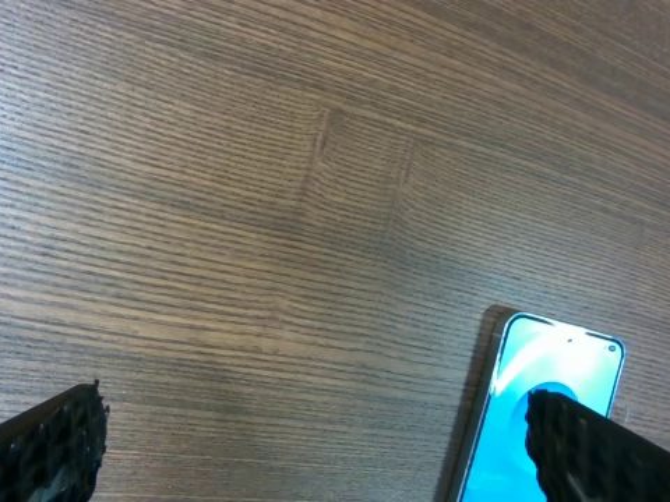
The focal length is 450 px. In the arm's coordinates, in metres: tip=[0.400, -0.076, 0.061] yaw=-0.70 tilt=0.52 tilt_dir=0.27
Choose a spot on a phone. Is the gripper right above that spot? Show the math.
Phone: pixel (549, 354)
Where the gripper would land: (260, 336)
Offset right in the image: about 0.127 m
Offset up in the image: about -0.014 m
Image right, in the arm's axes = (cos(yaw), sin(yaw)) = (cos(-0.70), sin(-0.70)) = (0.765, -0.644)
Image up, in the arm's axes = (-sin(yaw), cos(yaw)) = (0.644, 0.765)
Move = offset right * image right + offset up * image up = 0.127 * (0.765, -0.644) + (-0.014) * (0.644, 0.765) = (0.088, -0.092) m
New position = tip + move = (0.400, -0.076) + (0.088, -0.092) = (0.488, -0.168) m
Length of the move = sqrt(0.088^2 + (-0.092)^2) = 0.127 m
Lined up (within 0.02 m)? 0.127 >= 0.02, so no
